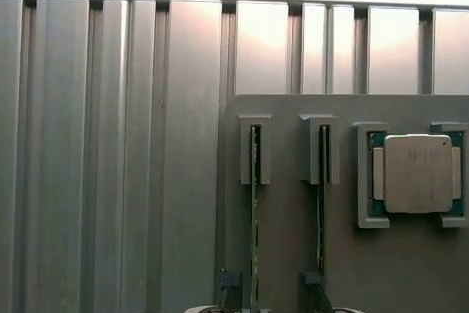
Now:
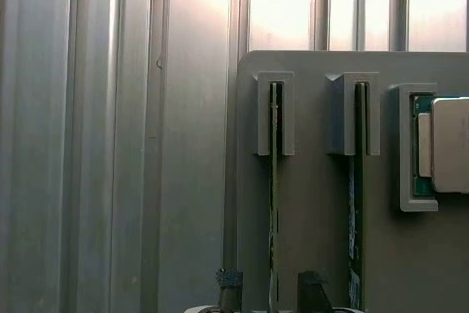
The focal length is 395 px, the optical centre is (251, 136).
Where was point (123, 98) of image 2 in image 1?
[131, 133]
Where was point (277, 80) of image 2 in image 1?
[256, 123]
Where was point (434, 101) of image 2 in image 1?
[386, 138]
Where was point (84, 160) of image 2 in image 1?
[99, 184]
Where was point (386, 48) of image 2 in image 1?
[351, 87]
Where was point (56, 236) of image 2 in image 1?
[76, 247]
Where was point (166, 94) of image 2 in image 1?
[167, 129]
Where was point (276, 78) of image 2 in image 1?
[255, 121]
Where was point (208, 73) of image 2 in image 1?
[202, 112]
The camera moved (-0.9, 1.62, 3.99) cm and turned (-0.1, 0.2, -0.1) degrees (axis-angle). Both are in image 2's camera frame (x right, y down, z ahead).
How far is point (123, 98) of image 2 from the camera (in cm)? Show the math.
Same point in image 1: (131, 133)
Lens distortion: small
Without the rotation = (131, 133) rotated by (0.1, -0.2, 0.1) degrees = (129, 132)
Disparity in y = 132 - 98 = 34 px
Pixels from centre = 132 - 136 = -4 px
Depth = (focal length × move down - pixels from centre × move ahead) / disparity = (395 × 1.62 - (-4) × 3.99) / 34 = (639.9 - (-15.96)) / 34 = 655.86 / 34 = 19.3 cm
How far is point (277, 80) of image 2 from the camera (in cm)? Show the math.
Same point in image 1: (256, 123)
Lens distortion: small
Without the rotation = (256, 123) rotated by (0.1, -0.2, 0.1) degrees = (255, 122)
Disparity in y = 122 - 80 = 42 px
Pixels from centre = 122 - 136 = -14 px
Depth = (focal length × move down - pixels from centre × move ahead) / disparity = (395 × 1.62 - (-14) × 3.99) / 42 = (639.9 - (-55.86)) / 42 = 695.76 / 42 = 16.6 cm
